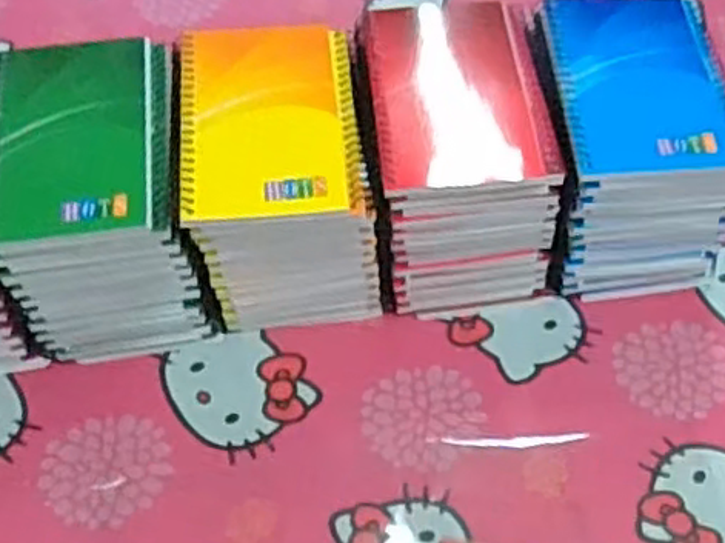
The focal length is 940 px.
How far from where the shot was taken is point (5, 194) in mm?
456

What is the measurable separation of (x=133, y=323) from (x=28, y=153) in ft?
0.344

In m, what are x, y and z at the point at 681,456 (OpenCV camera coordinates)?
(0.172, 0.100, 0.501)

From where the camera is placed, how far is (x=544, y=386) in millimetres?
525

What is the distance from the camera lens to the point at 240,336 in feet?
1.777

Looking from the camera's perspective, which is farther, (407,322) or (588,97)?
(407,322)

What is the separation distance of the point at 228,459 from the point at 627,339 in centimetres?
23.7

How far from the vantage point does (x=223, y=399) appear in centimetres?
52.1

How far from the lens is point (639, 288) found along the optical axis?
0.555 m

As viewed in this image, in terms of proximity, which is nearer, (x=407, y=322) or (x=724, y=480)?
(x=724, y=480)

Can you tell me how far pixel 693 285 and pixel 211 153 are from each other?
0.296 meters

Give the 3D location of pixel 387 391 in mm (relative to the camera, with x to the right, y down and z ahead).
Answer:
(14, 67, 522)

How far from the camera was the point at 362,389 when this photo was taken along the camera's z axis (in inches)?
20.58

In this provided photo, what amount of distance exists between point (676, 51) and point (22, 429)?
0.412 metres

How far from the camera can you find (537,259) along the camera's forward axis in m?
0.526

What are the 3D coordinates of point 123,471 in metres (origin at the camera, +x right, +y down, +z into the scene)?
(-0.126, 0.106, 0.498)

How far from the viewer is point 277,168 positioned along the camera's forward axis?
46.6 cm

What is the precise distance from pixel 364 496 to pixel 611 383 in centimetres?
15.5

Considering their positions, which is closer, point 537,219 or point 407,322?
point 537,219

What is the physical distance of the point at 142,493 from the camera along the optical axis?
0.492 meters

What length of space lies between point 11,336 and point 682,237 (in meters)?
0.370
